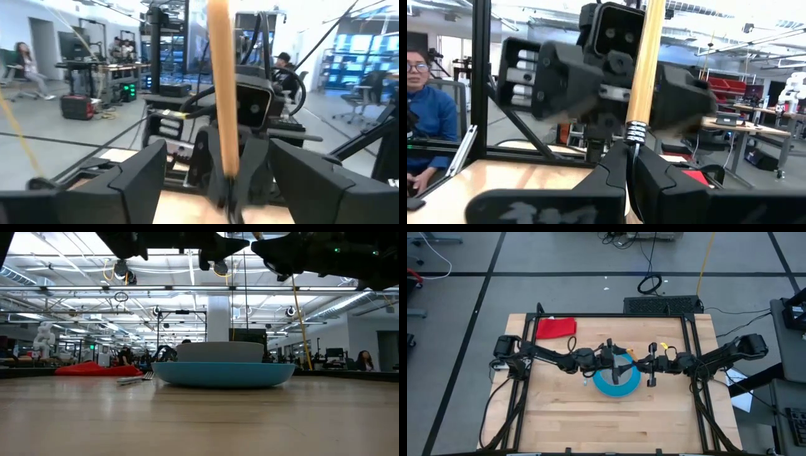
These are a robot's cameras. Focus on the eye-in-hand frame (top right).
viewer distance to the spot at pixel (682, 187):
6 cm
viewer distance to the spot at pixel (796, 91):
282 cm
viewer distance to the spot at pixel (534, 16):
442 cm
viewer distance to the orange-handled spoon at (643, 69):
10 cm
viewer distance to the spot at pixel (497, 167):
57 cm
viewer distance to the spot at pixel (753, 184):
257 cm
